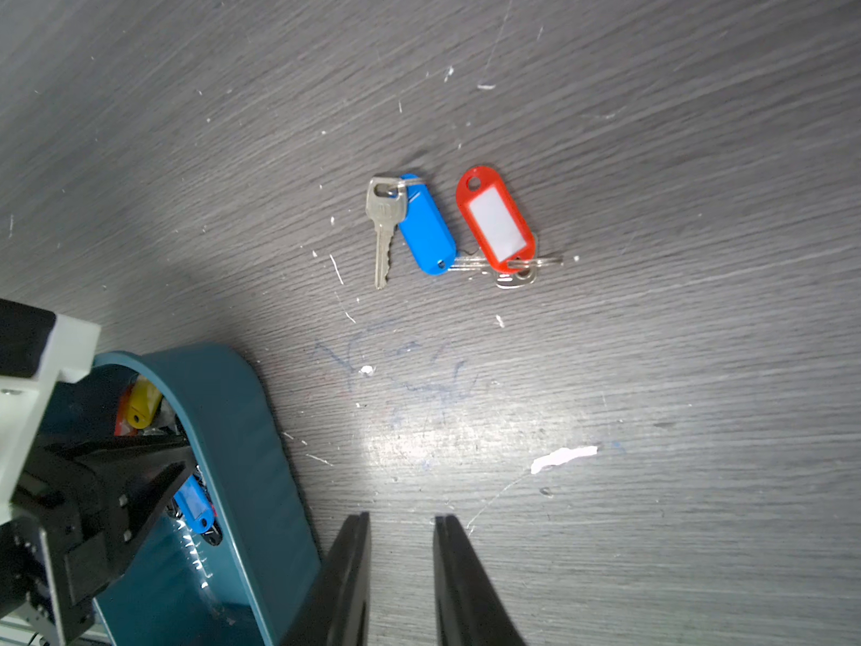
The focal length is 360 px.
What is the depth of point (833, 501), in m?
0.146
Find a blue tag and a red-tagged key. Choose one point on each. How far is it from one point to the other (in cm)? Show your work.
Blue tag: at (425, 232), depth ≈ 17.7 cm
Red-tagged key: at (489, 211), depth ≈ 16.6 cm
Gap in the image plane ≈ 3.0 cm
Depth gap = 17.7 - 16.6 = 1.1 cm
Straight-line distance = √(gap in the image plane² + depth gap²) = √(3.0² + 1.1²) = 3.2 cm
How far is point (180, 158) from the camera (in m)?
0.233
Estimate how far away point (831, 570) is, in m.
0.152
